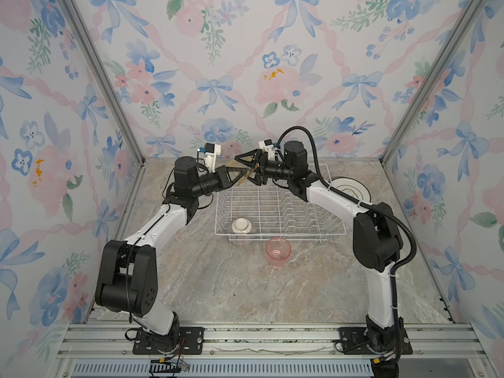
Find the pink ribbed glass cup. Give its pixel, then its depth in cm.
(280, 250), 92.9 cm
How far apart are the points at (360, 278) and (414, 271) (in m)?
0.196
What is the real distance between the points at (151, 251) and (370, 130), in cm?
105.6
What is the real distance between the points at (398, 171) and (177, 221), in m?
1.047
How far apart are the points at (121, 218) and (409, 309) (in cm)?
111.0
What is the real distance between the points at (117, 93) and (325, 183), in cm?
85.9
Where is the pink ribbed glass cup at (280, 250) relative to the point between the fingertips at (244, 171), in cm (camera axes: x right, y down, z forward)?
12.7, 28.2, 12.0
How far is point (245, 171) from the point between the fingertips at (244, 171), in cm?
1.1
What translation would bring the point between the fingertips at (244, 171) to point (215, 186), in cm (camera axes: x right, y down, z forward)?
-8.6, 5.0, -6.4
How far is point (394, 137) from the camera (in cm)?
114.6
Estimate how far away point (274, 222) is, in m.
1.017
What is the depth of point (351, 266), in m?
0.902
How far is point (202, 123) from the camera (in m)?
1.114
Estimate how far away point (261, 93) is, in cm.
101.1
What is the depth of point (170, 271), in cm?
89.0
